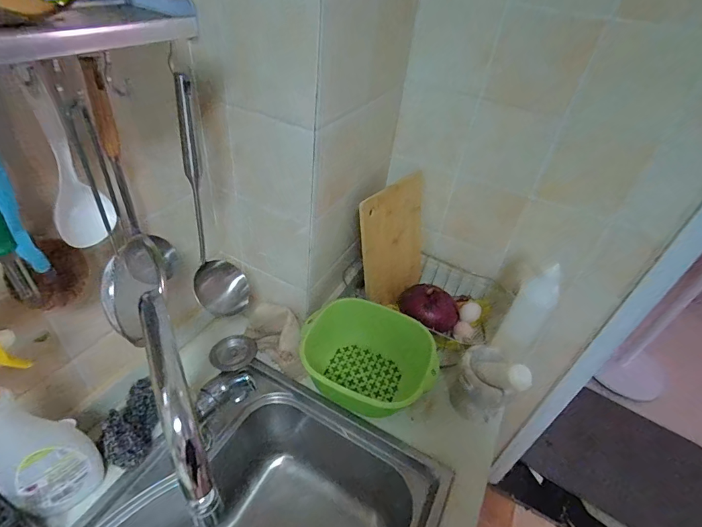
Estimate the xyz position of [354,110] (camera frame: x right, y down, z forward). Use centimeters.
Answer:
(0.6, -24.5, 62.0)

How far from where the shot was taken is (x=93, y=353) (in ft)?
1.969

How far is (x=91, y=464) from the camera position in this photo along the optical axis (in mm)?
517

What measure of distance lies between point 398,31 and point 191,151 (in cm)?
39.8

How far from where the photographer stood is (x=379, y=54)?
613mm

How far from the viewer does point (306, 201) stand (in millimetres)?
582

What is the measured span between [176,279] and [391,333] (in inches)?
16.48

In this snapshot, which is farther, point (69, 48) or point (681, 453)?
point (681, 453)

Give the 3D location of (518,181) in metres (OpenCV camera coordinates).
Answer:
(0.325, -0.160, 0.750)

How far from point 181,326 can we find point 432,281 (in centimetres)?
55.9

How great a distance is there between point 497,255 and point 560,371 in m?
0.366

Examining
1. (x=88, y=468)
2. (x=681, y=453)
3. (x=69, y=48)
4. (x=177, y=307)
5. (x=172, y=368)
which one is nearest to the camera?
(x=172, y=368)

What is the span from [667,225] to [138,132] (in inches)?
36.19

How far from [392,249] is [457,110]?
0.969ft

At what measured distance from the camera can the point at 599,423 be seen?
1.605 m

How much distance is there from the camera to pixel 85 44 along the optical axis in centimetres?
37.5

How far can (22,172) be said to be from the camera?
15.99 inches

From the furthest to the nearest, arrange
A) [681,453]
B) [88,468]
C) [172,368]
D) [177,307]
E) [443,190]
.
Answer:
[681,453] > [443,190] > [177,307] > [88,468] > [172,368]

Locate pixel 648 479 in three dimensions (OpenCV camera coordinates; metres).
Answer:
(1.093, 0.796, 1.419)

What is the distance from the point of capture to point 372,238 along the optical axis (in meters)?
0.732

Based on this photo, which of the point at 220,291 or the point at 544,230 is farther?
the point at 544,230

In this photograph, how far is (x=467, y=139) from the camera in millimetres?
751

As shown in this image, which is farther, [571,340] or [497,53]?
[571,340]
